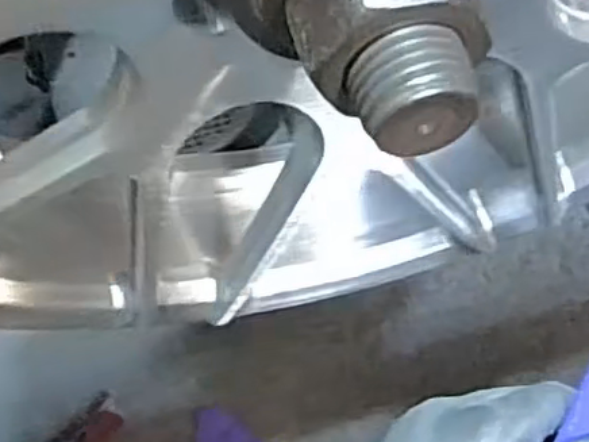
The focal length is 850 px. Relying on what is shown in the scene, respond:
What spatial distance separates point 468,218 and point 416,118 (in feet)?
0.817

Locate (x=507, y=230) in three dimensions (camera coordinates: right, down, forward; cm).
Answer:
(12.7, 0.6, 49.5)

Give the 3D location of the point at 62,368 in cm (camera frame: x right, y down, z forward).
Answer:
(-24.1, 15.6, 90.6)

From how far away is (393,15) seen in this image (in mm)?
242

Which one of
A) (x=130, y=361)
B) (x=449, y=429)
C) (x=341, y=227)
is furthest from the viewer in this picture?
(x=130, y=361)

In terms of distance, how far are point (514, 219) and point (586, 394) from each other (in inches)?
5.88

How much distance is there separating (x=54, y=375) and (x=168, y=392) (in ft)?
0.394

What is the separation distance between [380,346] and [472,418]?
0.542 m

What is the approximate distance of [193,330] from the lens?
2.983 feet

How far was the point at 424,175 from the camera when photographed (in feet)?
1.621

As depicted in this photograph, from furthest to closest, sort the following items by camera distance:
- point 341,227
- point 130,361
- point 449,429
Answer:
point 130,361, point 341,227, point 449,429

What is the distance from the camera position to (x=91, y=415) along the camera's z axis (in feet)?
2.904

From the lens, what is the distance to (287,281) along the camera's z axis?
1.659ft

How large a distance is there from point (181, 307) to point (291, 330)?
445 mm

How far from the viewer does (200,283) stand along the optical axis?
1.571 ft

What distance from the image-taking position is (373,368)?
91.0 centimetres

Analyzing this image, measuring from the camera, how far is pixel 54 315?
446mm

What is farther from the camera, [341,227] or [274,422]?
[274,422]

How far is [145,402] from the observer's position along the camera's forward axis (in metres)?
0.899

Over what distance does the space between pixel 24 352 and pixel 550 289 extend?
579mm

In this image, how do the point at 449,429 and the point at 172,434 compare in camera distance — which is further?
the point at 172,434

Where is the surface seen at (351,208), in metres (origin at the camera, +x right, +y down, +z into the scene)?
(0.035, -0.007, 0.504)
